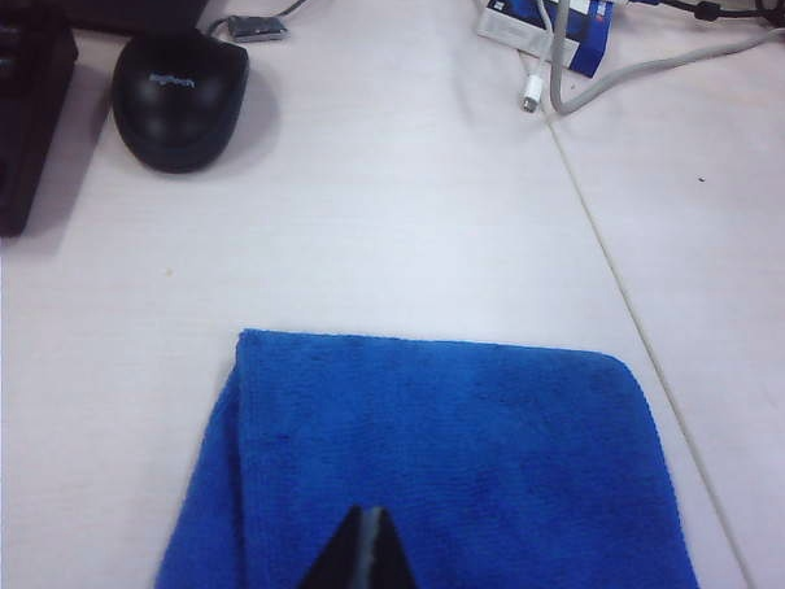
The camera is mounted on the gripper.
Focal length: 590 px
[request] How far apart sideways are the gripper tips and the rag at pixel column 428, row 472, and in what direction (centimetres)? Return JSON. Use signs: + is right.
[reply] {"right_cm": 0.9}
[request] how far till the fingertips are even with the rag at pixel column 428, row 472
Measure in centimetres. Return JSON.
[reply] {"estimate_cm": 8.1}
